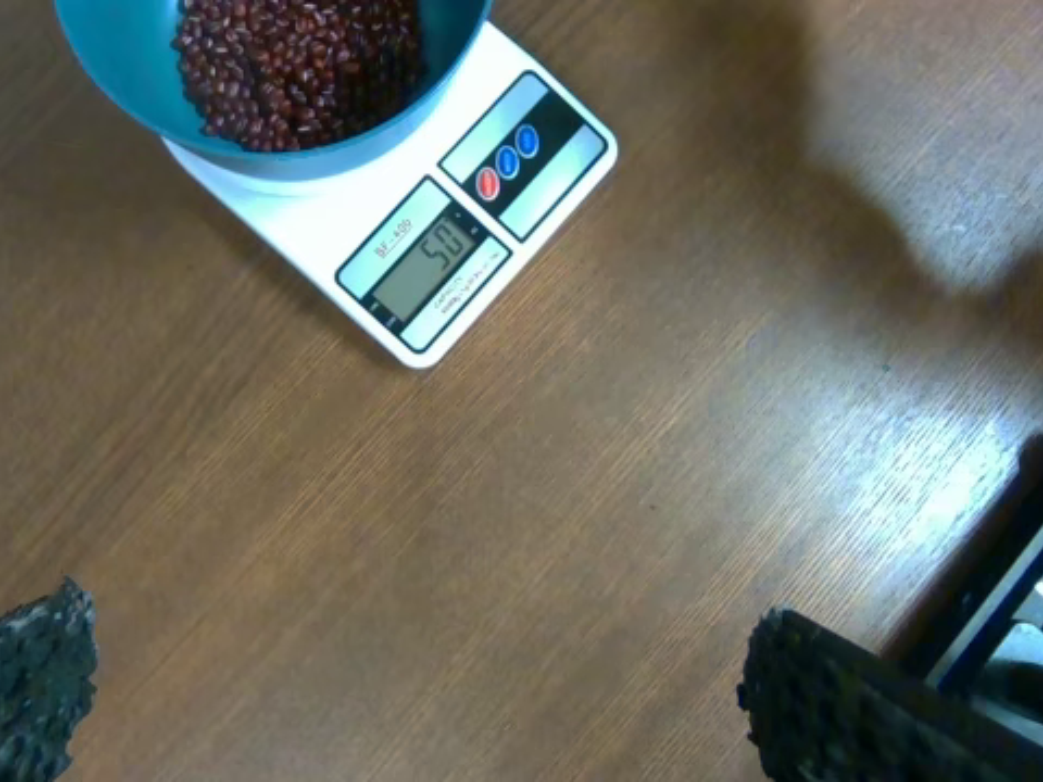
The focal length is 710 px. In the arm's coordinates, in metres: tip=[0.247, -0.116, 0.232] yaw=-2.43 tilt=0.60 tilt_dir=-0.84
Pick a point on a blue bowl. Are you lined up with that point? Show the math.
Blue bowl: at (118, 31)
Where the gripper would land if lowered straight down: (435, 536)
Error right in the picture ≈ -0.132 m
Error up in the picture ≈ 0.205 m
Picture right, in the arm's axes = (cos(yaw), sin(yaw)) = (cos(-2.43), sin(-2.43)) = (-0.757, -0.653)
Picture up, in the arm's axes = (-sin(yaw), cos(yaw)) = (0.653, -0.757)
Move = error right × picture right + error up × picture up = -0.132 × (-0.757, -0.653) + 0.205 × (0.653, -0.757) = (0.234, -0.069) m
New position = tip + move = (0.247, -0.116) + (0.234, -0.069) = (0.481, -0.185) m
Length of the move = √(0.234² + (-0.069)²) = 0.244 m
Lined up (within 0.02 m)? 0.244 ≥ 0.02, so no
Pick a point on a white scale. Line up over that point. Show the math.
White scale: at (413, 231)
Where the gripper would land if lowered straight down: (435, 536)
Error right in the picture ≈ -0.012 m
Error up in the picture ≈ 0.142 m
Picture right, in the arm's axes = (cos(yaw), sin(yaw)) = (cos(-2.43), sin(-2.43)) = (-0.757, -0.653)
Picture up, in the arm's axes = (-sin(yaw), cos(yaw)) = (0.653, -0.757)
Move = error right × picture right + error up × picture up = -0.012 × (-0.757, -0.653) + 0.142 × (0.653, -0.757) = (0.102, -0.100) m
New position = tip + move = (0.247, -0.116) + (0.102, -0.100) = (0.349, -0.216) m
Length of the move = √(0.102² + (-0.100)²) = 0.143 m
Lined up already (within 0.02 m)? 0.143 ≥ 0.02, so no
